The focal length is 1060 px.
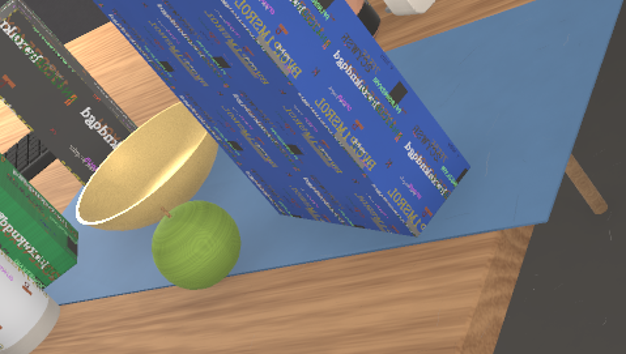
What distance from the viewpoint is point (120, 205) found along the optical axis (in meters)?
0.97

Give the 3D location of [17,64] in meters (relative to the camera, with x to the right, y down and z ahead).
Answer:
(-0.272, -0.103, 0.958)

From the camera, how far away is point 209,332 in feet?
2.42

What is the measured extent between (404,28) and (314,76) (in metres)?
0.32

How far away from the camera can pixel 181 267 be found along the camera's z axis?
744 mm

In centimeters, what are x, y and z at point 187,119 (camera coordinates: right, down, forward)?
(-11.7, -5.4, 98.3)

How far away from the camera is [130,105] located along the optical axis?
4.050 ft

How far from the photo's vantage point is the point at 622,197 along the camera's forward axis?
6.574ft

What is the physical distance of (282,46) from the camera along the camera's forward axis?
599 millimetres

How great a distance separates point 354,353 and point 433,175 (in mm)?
124

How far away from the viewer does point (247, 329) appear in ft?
2.32

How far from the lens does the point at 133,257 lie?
902 mm

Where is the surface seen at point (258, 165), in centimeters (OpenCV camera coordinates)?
(-3.9, -0.8, 74.3)

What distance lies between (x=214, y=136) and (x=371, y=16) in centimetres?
23.9

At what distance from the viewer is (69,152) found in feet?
3.28
